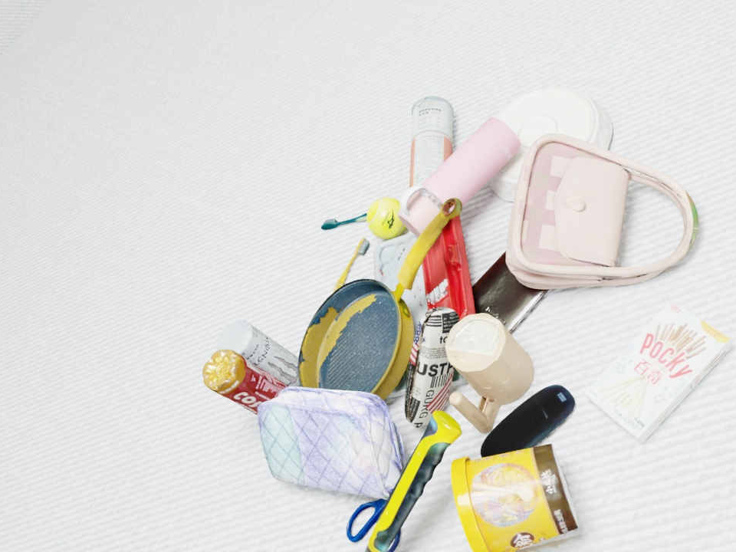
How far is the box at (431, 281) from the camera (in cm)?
102.3
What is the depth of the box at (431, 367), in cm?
89.4
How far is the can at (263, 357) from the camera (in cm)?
101.6
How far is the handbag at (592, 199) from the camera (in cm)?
91.3
